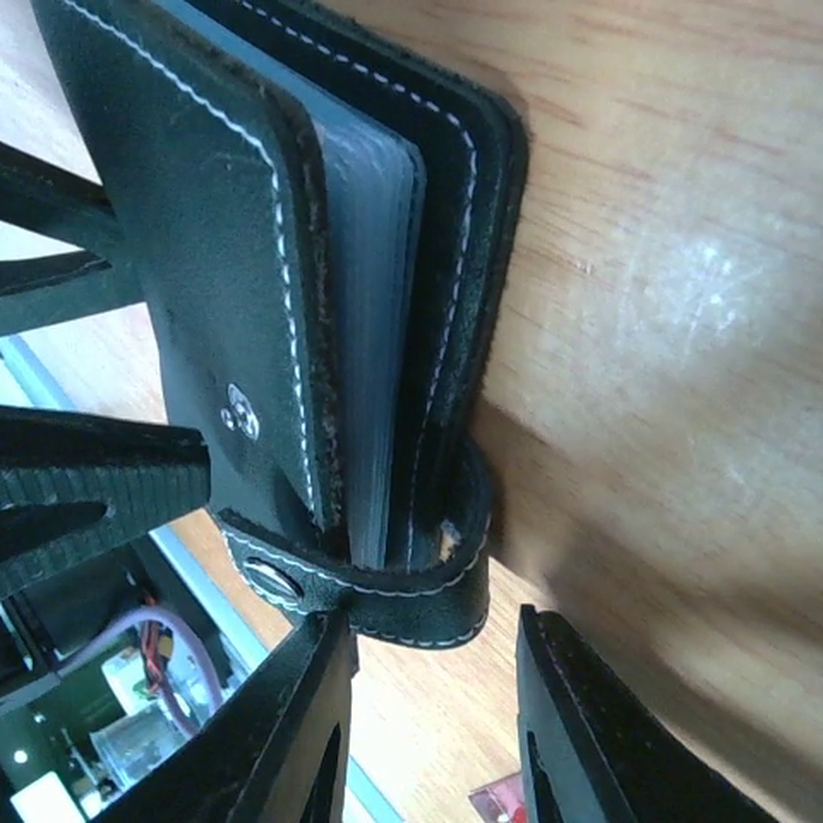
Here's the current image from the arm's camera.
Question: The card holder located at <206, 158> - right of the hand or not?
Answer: no

